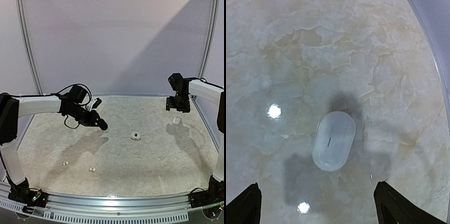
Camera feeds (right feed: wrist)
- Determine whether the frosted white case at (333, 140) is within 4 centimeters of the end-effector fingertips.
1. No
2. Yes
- 1
